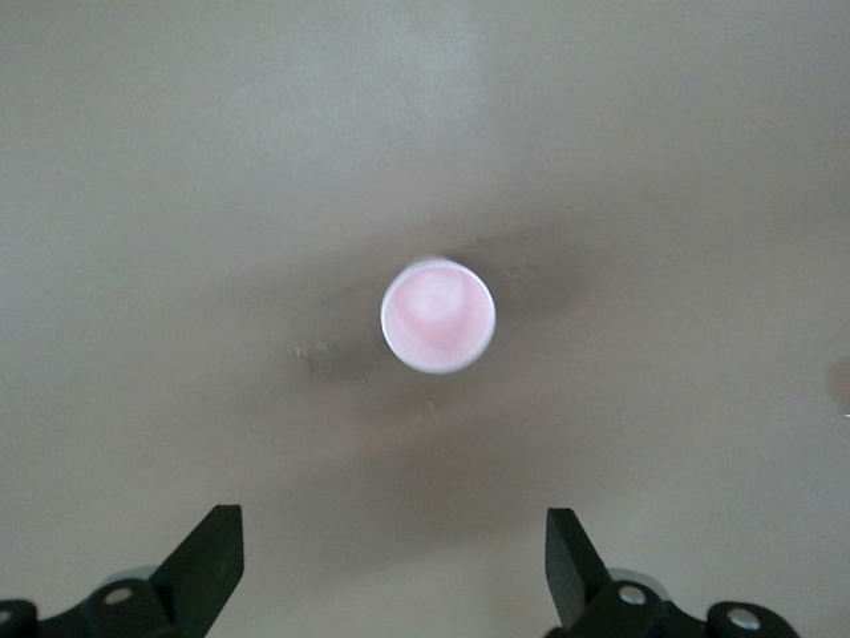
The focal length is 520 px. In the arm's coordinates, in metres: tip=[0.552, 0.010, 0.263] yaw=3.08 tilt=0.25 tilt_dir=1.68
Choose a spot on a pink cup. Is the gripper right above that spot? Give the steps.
Pink cup: pixel (438, 309)
Going straight down, the gripper lands at: (400, 294)
Error right in the picture ≈ 0.030 m
Error up in the picture ≈ -0.013 m
Picture right, in the arm's axes = (cos(yaw), sin(yaw)) = (cos(3.08), sin(3.08)) = (-0.998, 0.062)
Picture up, in the arm's axes = (-sin(yaw), cos(yaw)) = (-0.062, -0.998)
Move = error right · picture right + error up · picture up = 0.030 · (-0.998, 0.062) + (-0.013) · (-0.062, -0.998) = (-0.029, 0.015) m
Target = tip + move = (0.552, 0.010) + (-0.029, 0.015) = (0.523, 0.025) m
Length of the move = √((-0.029)² + 0.015²) = 0.033 m
Lined up (within 0.02 m)? 0.033 ≥ 0.02, so no
